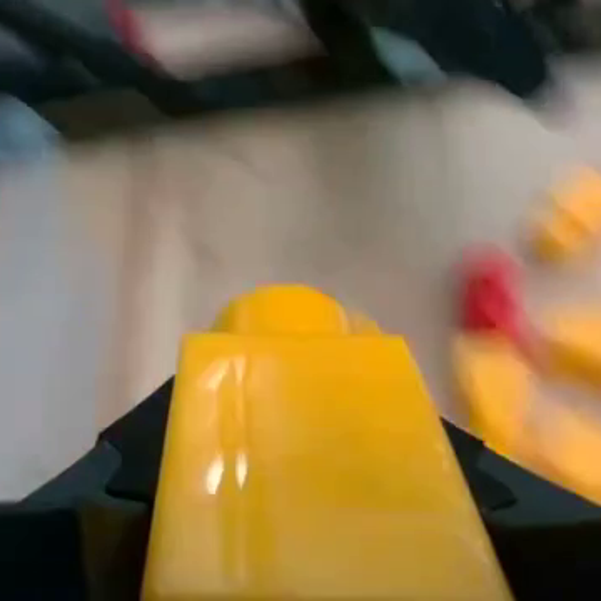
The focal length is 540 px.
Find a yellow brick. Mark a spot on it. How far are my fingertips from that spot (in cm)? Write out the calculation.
Where the fingertips would meet: pixel (282, 395), depth ≈ 10.9 cm
Yellow brick: pixel (493, 376), depth ≈ 30.3 cm
Forward = object depth - fingertip depth = 30.3 - 10.9 = 19.4 cm
Right of the fingertips ≈ 13.8 cm
Down from the fingertips ≈ 2.3 cm
Total distance = √(forward² + right² + down²) = √(19.4² + 13.8² + 2.3²) = 23.9 cm
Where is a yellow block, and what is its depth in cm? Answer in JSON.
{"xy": [586, 214], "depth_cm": 34.0}
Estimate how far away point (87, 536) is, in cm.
3.5
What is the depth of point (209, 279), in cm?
41.7
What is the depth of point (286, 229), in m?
0.426
